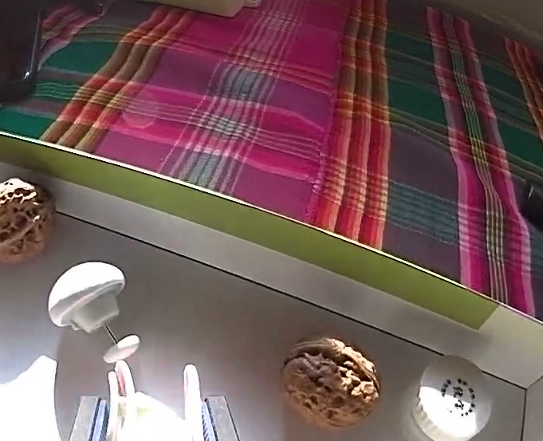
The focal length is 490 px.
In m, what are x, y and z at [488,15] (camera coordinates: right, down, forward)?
(0.220, -0.200, 0.417)

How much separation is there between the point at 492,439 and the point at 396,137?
15.3cm

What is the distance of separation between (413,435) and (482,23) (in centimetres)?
39.7

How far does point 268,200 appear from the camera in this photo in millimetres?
202

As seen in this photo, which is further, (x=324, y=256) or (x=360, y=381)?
(x=324, y=256)

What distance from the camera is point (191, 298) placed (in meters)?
0.163

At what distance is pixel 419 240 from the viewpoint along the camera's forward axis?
0.204m

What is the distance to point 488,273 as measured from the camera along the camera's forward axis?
0.653ft

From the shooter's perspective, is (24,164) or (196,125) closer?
(24,164)

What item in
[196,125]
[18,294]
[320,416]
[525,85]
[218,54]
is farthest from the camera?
[525,85]

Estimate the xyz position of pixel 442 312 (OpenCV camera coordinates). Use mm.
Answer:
(56, 27, 151)

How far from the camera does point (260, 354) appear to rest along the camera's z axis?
15.4 centimetres

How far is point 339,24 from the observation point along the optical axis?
1.113ft

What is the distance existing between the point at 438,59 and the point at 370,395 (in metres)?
0.278

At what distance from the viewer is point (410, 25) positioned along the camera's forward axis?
0.364m

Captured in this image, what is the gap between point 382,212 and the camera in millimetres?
210

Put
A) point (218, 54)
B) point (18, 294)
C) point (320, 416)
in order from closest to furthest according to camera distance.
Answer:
point (320, 416) → point (18, 294) → point (218, 54)

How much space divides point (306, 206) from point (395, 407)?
0.292 feet

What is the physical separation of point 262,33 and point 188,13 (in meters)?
0.054

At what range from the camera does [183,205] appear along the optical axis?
156mm

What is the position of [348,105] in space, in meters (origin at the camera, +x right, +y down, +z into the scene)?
(0.043, -0.062, 0.262)

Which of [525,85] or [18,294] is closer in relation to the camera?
[18,294]

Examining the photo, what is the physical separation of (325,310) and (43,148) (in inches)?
4.46
